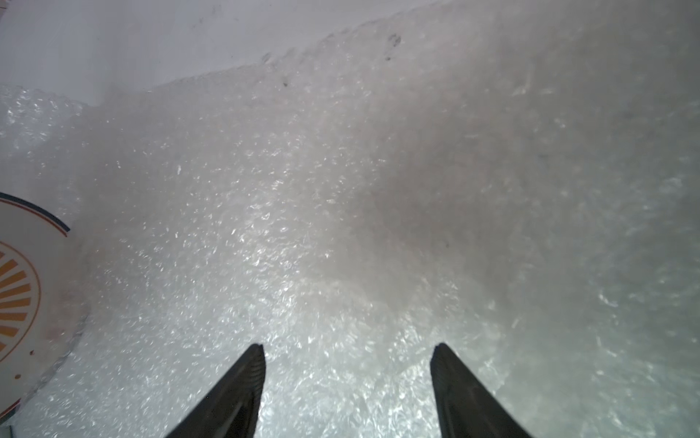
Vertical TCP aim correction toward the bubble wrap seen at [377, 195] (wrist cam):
up
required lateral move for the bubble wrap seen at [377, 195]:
right
